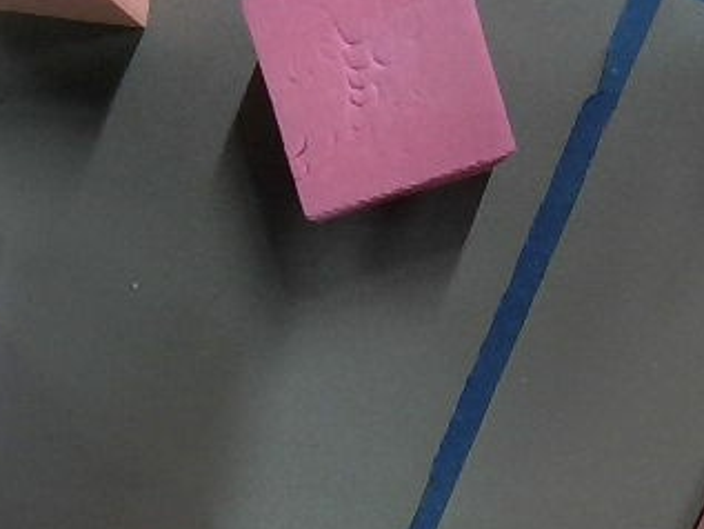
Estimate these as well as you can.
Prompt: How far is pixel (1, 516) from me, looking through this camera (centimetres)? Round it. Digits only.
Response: 34

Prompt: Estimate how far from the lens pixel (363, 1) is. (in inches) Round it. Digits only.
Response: 11

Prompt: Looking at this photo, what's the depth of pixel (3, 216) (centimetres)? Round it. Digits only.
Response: 34

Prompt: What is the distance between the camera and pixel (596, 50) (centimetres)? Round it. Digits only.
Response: 33

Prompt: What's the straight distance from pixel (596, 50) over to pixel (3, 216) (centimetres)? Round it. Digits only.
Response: 20

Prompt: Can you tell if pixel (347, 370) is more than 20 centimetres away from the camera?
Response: yep

